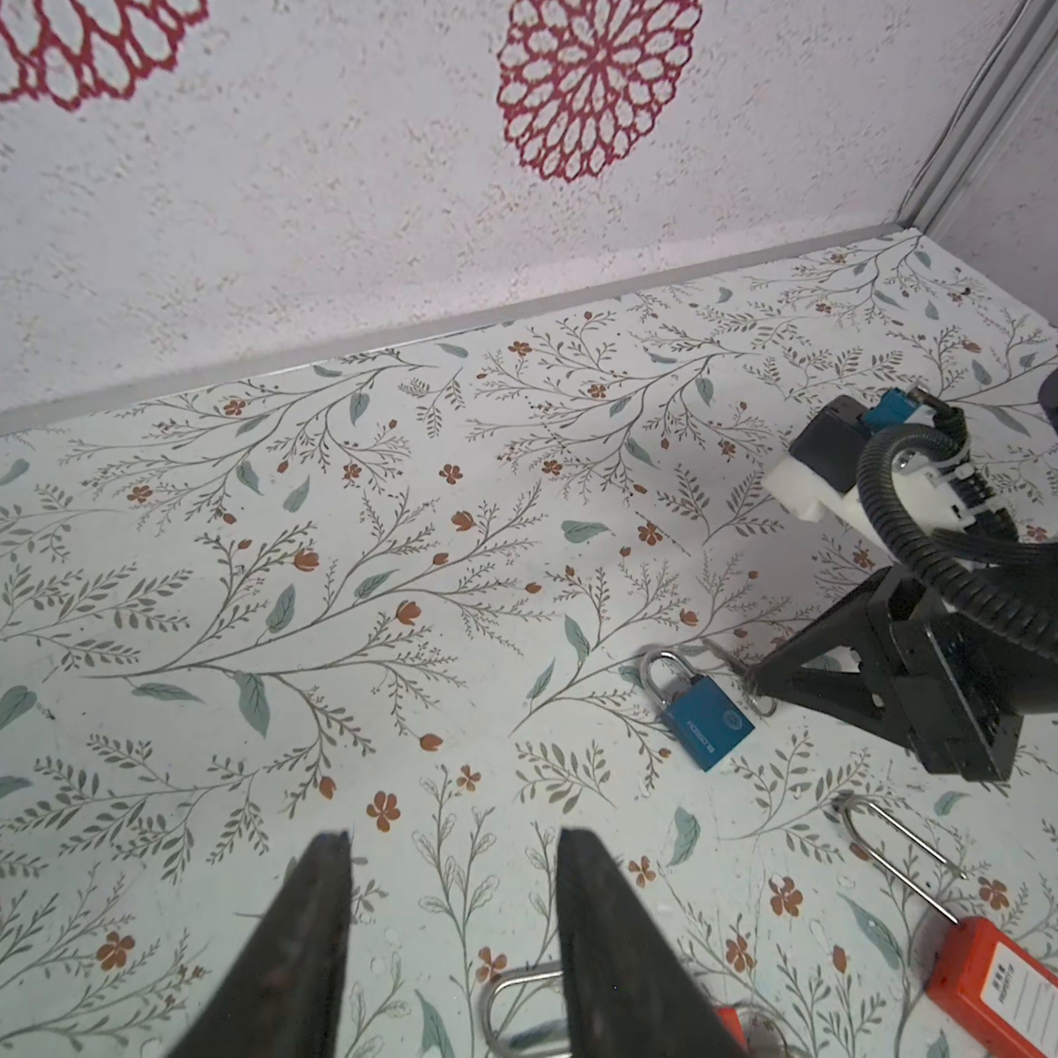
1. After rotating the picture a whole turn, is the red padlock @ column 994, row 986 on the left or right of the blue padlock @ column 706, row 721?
Right.
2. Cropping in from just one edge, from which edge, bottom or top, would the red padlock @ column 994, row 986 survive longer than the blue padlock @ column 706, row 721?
Top.
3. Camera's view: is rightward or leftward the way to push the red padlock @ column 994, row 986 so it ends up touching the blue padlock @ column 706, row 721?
Leftward.
